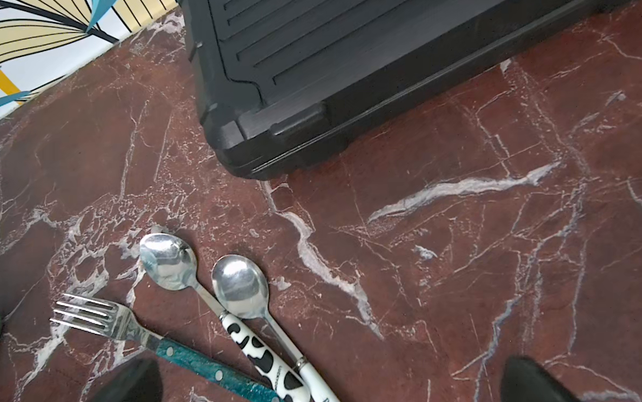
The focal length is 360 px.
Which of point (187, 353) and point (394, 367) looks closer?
point (394, 367)

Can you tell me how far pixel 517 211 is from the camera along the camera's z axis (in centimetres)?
23.6

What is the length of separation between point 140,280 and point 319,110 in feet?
0.72

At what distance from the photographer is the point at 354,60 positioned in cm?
22.1

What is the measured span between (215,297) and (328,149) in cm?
14.1

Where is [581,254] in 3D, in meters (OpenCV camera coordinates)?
(0.156, 0.029, 0.218)

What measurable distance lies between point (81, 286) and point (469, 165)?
0.35 metres

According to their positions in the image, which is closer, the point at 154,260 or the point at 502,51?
the point at 502,51

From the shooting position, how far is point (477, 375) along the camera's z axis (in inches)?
8.72

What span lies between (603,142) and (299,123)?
0.20 m

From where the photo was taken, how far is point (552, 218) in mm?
228

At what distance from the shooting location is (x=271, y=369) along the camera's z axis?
250 mm

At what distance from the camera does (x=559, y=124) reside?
0.24m

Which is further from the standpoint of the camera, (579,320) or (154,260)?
(154,260)

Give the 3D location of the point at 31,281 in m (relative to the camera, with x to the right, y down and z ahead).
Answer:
(-0.287, 0.072, 0.373)

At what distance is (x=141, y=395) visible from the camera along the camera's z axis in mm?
93

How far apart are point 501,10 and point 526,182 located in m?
0.10

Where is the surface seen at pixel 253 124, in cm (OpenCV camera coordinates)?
(-4.4, -4.7, 23.6)

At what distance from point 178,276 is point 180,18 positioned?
28.6 centimetres

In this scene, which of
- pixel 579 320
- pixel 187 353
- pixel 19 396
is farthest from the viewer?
pixel 19 396

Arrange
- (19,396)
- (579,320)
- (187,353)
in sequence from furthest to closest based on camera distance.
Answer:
(19,396)
(187,353)
(579,320)

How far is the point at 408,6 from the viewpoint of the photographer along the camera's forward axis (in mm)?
217

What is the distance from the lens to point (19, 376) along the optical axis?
0.34 meters
